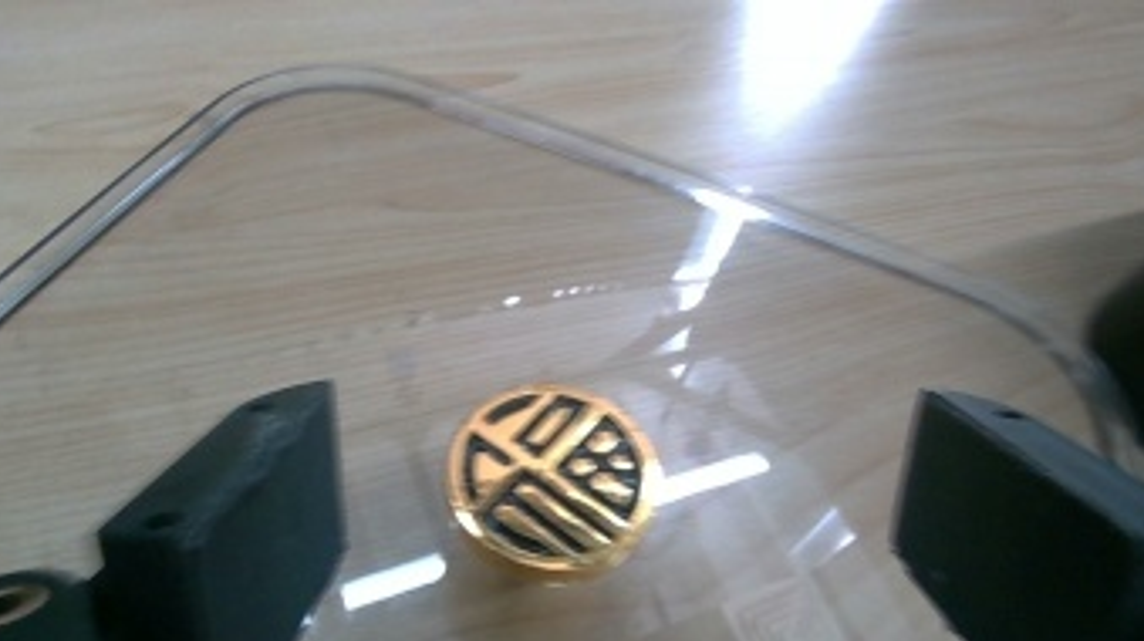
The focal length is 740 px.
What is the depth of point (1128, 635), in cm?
6.6
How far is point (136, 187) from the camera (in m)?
0.18
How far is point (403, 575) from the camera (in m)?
0.13
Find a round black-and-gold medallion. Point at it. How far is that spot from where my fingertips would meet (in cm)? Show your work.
Where the fingertips would meet: pixel (615, 453), depth: about 11.4 cm
Round black-and-gold medallion: pixel (555, 470), depth: about 11.3 cm
Forward = object depth - fingertip depth = 11.3 - 11.4 = -0.1 cm
Right of the fingertips: about -0.9 cm
Down from the fingertips: about 0.3 cm
Straight-line distance = sqrt(forward^2 + right^2 + down^2) = sqrt((-0.1)^2 + (-0.9)^2 + 0.3^2) = 1.0 cm
